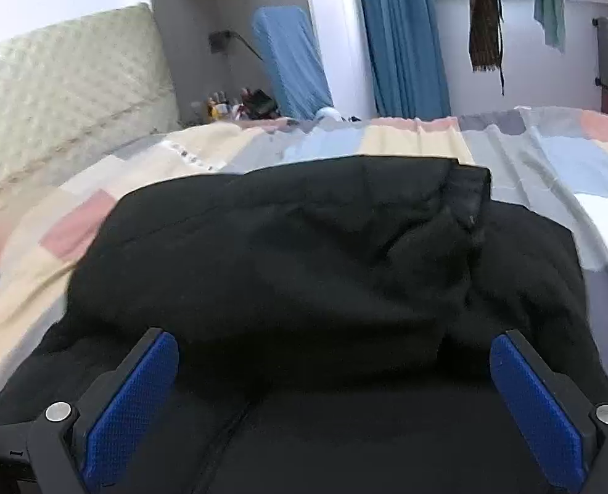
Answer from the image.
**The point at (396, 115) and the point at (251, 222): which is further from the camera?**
point at (396, 115)

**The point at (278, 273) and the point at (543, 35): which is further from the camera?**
point at (543, 35)

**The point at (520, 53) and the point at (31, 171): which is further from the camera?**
point at (520, 53)

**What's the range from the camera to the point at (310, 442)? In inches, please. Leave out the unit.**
8.5

